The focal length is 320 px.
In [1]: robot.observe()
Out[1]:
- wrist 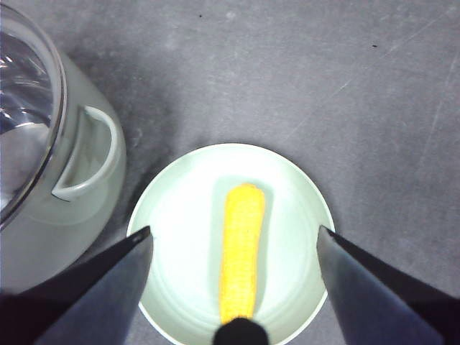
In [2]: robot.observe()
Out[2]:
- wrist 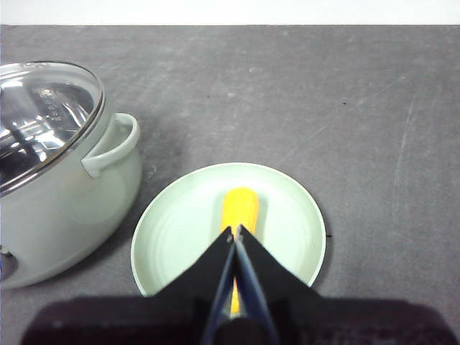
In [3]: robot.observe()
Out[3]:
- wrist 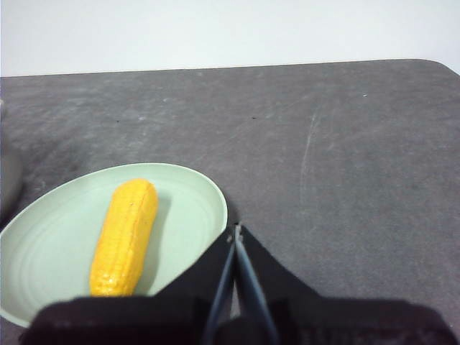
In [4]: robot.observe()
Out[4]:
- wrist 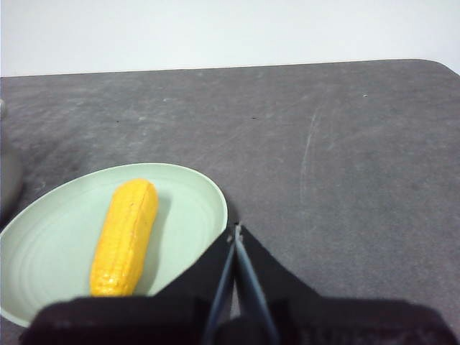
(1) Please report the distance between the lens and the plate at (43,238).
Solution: 0.303 meters
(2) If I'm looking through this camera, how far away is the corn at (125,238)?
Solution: 0.251 meters
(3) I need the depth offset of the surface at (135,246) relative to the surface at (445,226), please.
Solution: -0.038 meters
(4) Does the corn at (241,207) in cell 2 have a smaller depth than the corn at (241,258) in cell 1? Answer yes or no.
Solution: No
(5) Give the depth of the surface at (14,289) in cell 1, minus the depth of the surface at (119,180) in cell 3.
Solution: -0.084 meters
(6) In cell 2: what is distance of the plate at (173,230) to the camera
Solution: 0.367 meters
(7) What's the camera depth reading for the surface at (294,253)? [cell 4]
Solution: 0.276 meters
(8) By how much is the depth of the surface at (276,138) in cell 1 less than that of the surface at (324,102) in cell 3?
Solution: 0.172 meters
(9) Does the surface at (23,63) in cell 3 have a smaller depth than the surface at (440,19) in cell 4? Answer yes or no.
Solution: No
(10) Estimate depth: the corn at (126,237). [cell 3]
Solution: 0.252 meters
